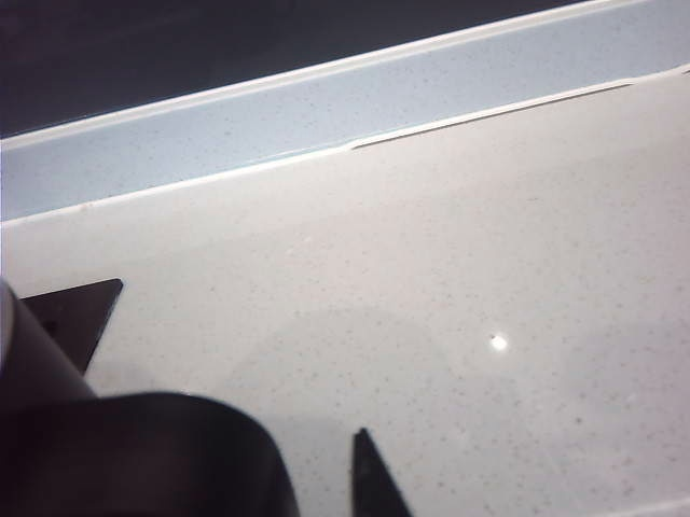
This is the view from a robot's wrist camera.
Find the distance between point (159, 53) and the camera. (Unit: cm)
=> Maybe 31.8 cm.
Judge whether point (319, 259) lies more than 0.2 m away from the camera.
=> yes
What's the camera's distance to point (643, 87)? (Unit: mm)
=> It's roughly 330 mm from the lens.
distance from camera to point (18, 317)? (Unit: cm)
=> Point (18, 317) sits about 7.4 cm away.
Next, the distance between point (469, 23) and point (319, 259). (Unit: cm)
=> Just about 19.6 cm.
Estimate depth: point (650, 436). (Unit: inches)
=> The depth is 5.7 in.
